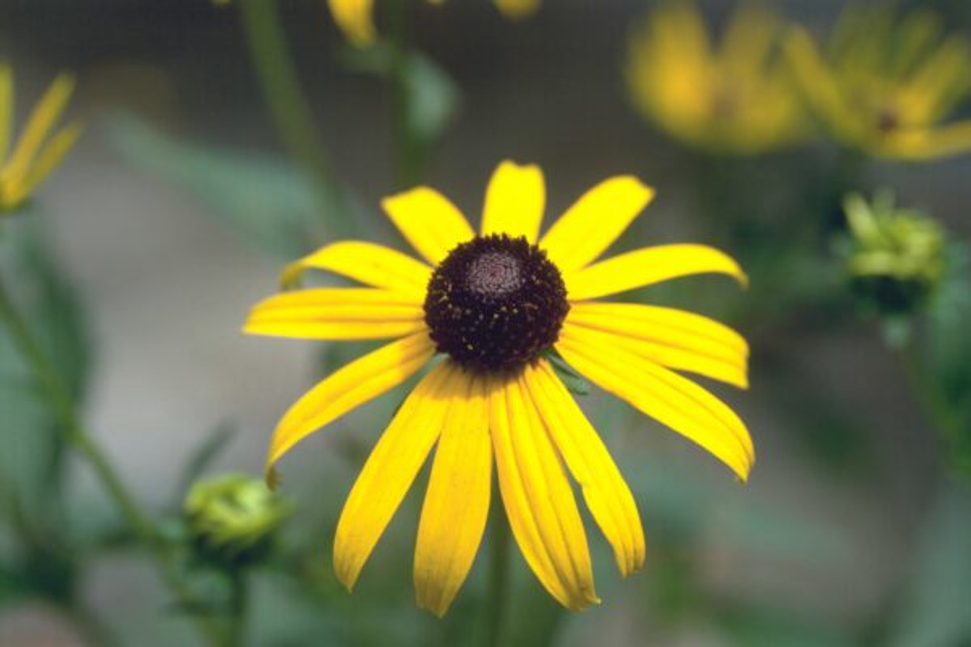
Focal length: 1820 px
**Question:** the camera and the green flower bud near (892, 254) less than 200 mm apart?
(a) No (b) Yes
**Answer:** (a) No

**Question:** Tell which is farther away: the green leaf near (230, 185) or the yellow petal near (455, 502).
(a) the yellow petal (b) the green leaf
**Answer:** (b) the green leaf

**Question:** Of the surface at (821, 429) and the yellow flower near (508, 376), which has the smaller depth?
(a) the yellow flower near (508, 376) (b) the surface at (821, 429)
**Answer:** (a) the yellow flower near (508, 376)

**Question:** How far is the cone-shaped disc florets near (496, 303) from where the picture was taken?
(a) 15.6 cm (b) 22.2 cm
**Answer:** (b) 22.2 cm

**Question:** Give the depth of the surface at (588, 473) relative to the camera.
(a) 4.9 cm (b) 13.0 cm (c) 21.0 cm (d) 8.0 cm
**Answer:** (c) 21.0 cm

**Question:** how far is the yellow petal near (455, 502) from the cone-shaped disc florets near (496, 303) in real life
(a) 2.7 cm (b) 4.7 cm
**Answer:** (a) 2.7 cm

